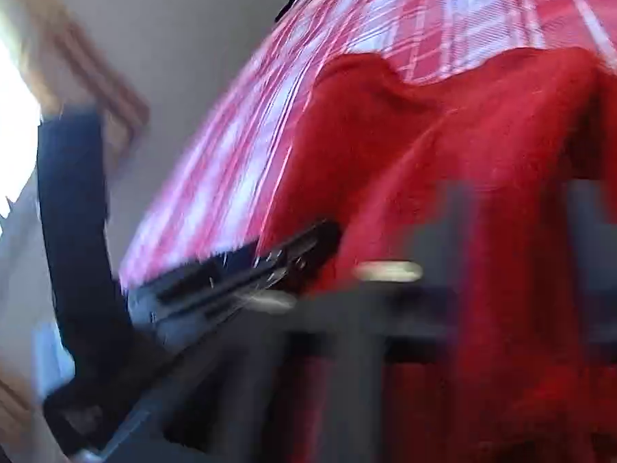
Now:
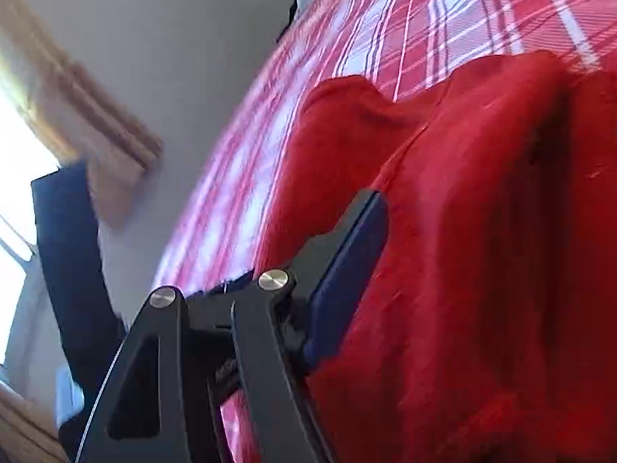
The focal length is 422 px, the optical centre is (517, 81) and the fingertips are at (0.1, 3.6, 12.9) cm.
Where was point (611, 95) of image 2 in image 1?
out of view
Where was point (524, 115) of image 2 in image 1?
[564, 105]
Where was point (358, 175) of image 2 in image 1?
[369, 155]
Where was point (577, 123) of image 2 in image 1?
[609, 121]
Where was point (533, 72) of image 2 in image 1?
[570, 66]
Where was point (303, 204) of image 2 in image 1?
[309, 182]
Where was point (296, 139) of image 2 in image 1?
[306, 113]
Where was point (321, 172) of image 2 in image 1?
[327, 150]
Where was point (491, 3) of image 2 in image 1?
[512, 0]
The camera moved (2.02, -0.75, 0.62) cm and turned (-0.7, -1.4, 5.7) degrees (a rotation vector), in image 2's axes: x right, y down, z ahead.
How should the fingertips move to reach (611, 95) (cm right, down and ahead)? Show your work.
In image 1: out of view, so can't triangulate
Depth by eye ≈ 18.7 cm
Right of the camera = (x - centre x) * depth / focal length = (611 - 517) * 18.7 / 422 = 4.2 cm
Down from the camera = (y - centre y) * depth / focal length = (95 - 81) * 18.7 / 422 = 0.6 cm
From the fingertips = (right, down, depth) - fingertips = (4.2, 0.6, 18.7) - (0.1, 3.6, 12.9) = (4.1, -3.0, 5.8) cm
Between the fingers? no
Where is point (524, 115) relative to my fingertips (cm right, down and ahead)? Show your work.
In image 1: (564, 105)
Lens distortion: small
Corrected for the turn = (564, 105) rotated by (0.7, 1.4, -5.7) degrees = (576, 95)
Parallax in x = 576 - 524 = 52 px
Pixels from centre = 576 - 517 = 59 px
Depth = (focal length * move right - pixels from centre * move ahead) / parallax = (422 * 2.02 - 59 * 0.62) / 52 = (852.44 - 36.58) / 52 = 815.86 / 52 = 15.7 cm
Right of the camera = (x - centre x) * depth / focal length = (524 - 517) * 15.7 / 422 = 0.3 cm
Down from the camera = (y - centre y) * depth / focal length = (115 - 81) * 15.7 / 422 = 1.3 cm
From the fingertips = (right, down, depth) - fingertips = (0.3, 1.3, 15.7) - (0.1, 3.6, 12.9) = (0.2, -2.3, 2.8) cm
Between the fingers? no
